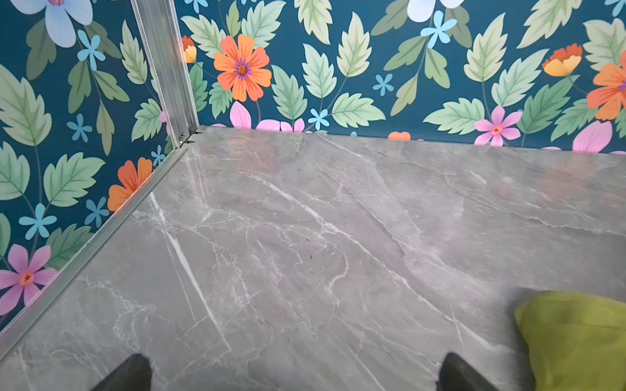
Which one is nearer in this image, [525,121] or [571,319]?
[571,319]

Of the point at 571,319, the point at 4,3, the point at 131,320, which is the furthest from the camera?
the point at 4,3

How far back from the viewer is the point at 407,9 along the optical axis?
0.367m

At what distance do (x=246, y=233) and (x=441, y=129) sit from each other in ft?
1.049

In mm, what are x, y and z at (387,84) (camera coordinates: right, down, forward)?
(100, -144, 413)

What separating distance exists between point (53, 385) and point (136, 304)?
0.202 feet

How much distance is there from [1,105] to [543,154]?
60.5 centimetres

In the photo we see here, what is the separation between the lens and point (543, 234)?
11.43 inches

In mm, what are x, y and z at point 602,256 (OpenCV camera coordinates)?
(254, 51, 271)

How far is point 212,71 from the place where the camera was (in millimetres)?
434

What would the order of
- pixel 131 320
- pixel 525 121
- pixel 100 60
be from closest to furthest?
1. pixel 131 320
2. pixel 100 60
3. pixel 525 121

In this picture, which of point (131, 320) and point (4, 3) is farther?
point (4, 3)

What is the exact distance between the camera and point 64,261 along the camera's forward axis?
299mm

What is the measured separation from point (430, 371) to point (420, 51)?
0.349 metres

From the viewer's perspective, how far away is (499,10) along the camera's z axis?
357 millimetres

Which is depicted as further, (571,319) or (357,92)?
(357,92)

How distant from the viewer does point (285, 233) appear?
278 mm

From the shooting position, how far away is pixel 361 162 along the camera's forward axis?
1.256 ft

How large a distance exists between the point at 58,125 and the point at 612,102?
0.649 meters

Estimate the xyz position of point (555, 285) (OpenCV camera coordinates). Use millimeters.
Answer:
(194, 68, 244)

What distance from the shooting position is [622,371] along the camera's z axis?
0.521 ft

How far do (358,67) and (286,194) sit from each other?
205 mm

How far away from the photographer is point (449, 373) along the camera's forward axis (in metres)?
0.094
